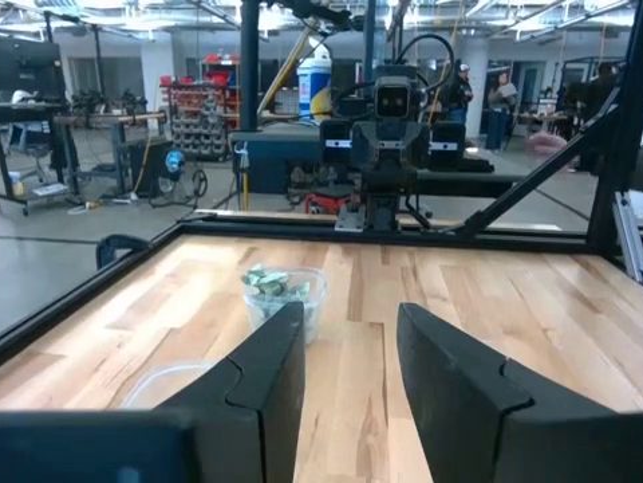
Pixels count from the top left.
Taking 1.4 m as the threshold, is pixel <440, 247> beyond it from the camera? Nope
If I'm looking through this camera, how far away is pixel <63, 204>? A rough figure will do. 3.0 m
Which has more distance from the camera: pixel <8, 370> or pixel <30, 121>? Pixel <30, 121>
Tell me the distance between the camera and pixel <239, 144>. A rough figure will do. 1.0 m
Pixel <239, 144> and pixel <118, 156>: distance? A rough figure will do. 2.5 m
